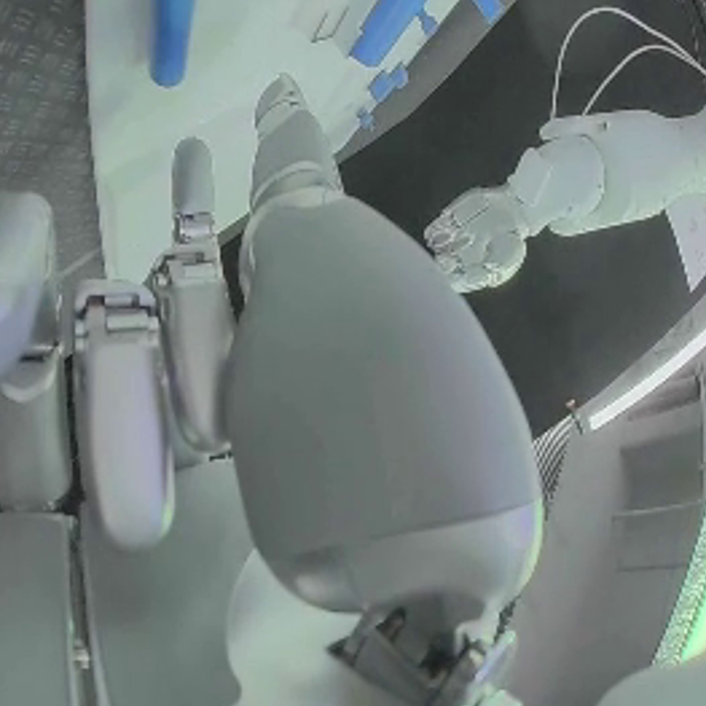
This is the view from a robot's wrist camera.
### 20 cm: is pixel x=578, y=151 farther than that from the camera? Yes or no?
Yes

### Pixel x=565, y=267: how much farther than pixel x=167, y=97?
Pixel x=565, y=267 is 88.4 cm farther back.

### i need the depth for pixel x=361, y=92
Its depth is about 32.1 cm.

